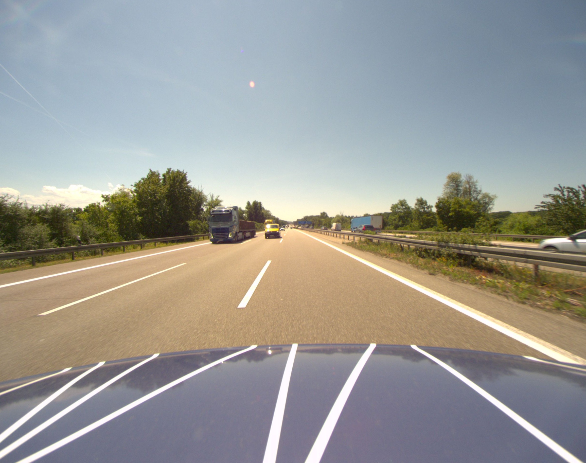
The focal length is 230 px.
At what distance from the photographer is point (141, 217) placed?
26997 millimetres

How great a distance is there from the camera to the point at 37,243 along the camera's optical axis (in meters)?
13.3

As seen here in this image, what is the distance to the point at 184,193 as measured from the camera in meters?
31.1

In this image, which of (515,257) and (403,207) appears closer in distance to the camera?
(515,257)

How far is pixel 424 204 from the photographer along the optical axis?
156 ft

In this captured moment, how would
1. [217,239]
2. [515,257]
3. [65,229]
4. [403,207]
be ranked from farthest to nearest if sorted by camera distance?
[403,207] > [217,239] > [65,229] > [515,257]

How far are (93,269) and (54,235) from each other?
920cm

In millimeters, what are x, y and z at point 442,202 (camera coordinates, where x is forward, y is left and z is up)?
(40132, -26157, 5092)

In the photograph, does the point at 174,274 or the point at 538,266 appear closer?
the point at 538,266

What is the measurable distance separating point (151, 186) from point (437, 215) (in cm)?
4510

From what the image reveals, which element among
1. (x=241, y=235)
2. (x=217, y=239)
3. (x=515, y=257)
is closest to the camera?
(x=515, y=257)

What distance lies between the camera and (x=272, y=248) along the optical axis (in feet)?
56.6

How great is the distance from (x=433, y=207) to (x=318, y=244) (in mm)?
38672

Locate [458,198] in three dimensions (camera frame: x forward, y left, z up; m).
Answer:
(38.72, -27.97, 5.51)

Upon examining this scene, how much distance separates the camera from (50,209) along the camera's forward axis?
15.6 m

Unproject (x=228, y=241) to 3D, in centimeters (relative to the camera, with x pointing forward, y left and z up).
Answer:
(2326, 650, -101)

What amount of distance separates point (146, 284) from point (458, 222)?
44.8 meters

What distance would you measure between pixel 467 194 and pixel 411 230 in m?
11.7

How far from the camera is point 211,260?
11937 mm

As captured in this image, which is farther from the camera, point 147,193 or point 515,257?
point 147,193

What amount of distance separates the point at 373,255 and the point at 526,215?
109 ft

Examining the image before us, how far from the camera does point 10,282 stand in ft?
27.3

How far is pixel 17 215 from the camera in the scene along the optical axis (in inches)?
521
